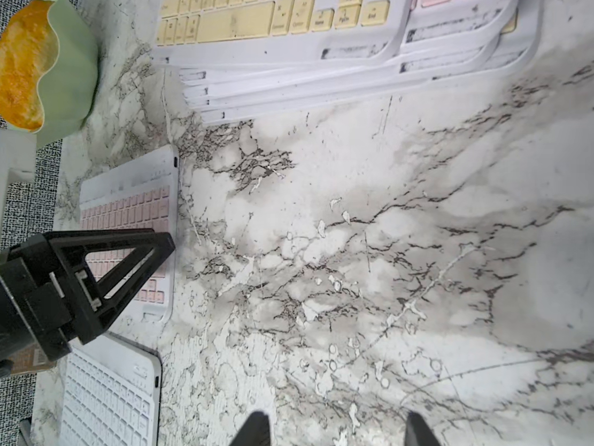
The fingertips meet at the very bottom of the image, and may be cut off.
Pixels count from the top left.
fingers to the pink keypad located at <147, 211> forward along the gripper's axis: 0.270 metres.
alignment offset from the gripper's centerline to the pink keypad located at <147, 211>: 0.193 metres to the left, 0.056 metres down.
